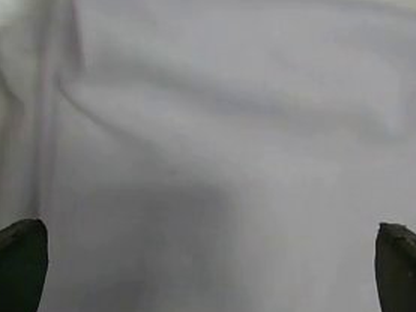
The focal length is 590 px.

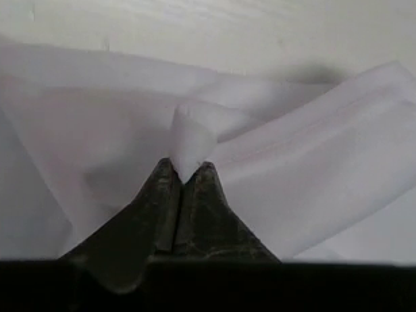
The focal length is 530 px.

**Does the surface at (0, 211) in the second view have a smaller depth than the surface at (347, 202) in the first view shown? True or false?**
true

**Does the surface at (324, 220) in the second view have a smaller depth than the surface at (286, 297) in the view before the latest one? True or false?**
true

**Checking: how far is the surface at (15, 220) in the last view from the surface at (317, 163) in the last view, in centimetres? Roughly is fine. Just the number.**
13

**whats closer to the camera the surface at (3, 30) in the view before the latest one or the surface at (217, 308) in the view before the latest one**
surface at (3, 30) in the view before the latest one

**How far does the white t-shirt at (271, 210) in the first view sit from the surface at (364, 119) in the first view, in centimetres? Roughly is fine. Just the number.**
6

